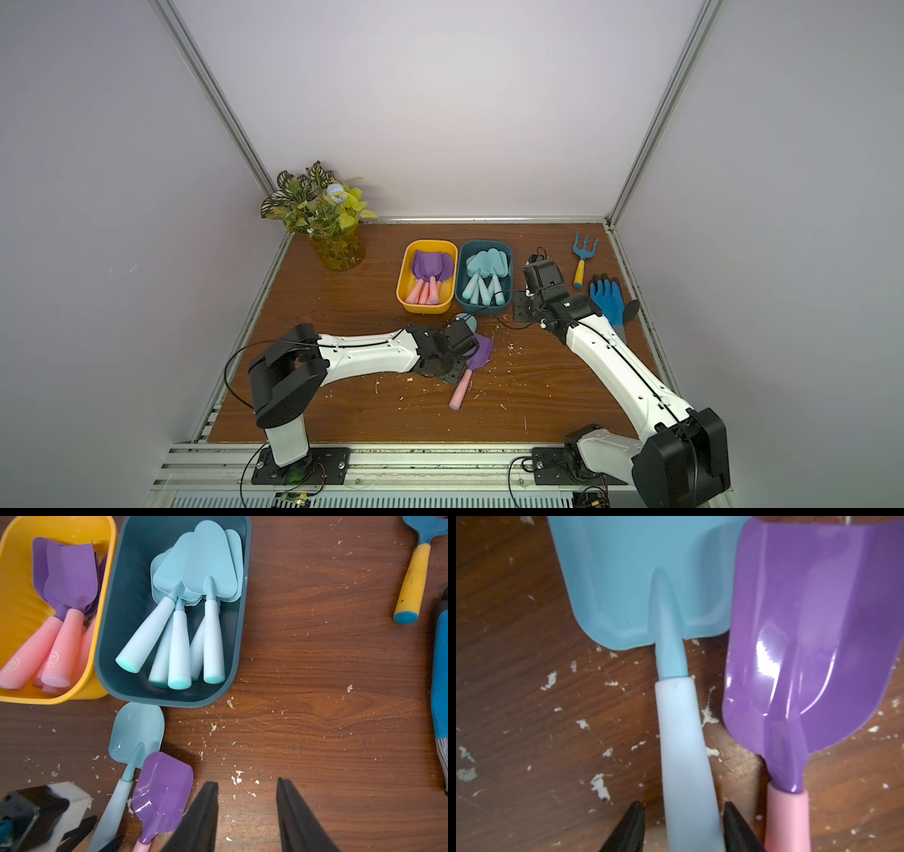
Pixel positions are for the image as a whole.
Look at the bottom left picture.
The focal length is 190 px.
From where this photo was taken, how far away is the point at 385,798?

8.4 inches

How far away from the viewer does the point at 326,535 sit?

11.0 inches

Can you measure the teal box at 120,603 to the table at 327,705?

11.4 inches

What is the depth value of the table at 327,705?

9.5 inches

